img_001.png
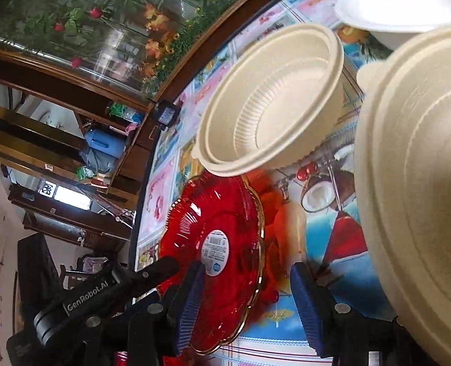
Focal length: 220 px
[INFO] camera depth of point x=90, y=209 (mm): 3602
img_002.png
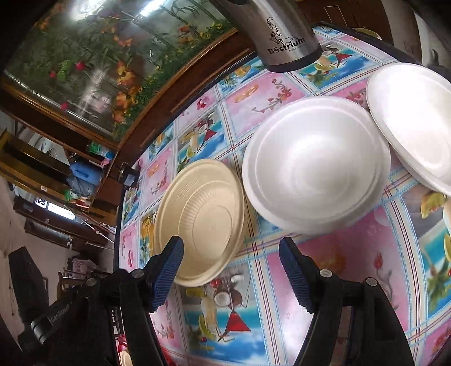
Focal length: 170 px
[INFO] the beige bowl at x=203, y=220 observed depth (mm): 238
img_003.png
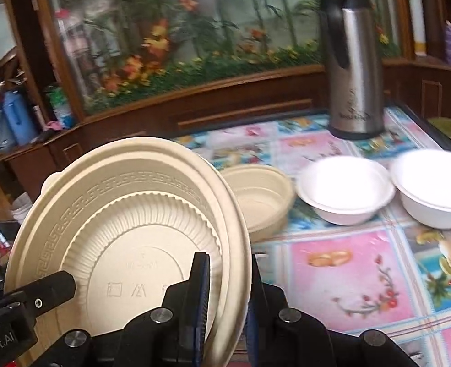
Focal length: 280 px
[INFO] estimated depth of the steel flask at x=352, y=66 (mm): 437
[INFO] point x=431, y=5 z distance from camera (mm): 961
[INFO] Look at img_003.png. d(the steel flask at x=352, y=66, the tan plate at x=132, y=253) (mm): 469
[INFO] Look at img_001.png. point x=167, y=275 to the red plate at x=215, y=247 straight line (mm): 52
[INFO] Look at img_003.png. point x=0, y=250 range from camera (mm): 1795
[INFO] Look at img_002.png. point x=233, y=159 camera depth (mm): 243
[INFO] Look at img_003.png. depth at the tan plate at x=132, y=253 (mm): 163
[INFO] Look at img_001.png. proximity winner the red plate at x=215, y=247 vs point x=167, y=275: point x=167, y=275
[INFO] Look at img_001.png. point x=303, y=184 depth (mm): 143
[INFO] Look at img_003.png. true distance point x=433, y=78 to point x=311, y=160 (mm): 1145
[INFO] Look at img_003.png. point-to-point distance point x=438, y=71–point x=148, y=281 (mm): 1511
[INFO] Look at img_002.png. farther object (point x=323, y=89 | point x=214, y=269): point x=323, y=89
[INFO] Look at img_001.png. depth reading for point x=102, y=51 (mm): 1022
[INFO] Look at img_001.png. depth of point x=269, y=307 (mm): 125
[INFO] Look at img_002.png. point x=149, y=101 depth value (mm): 973
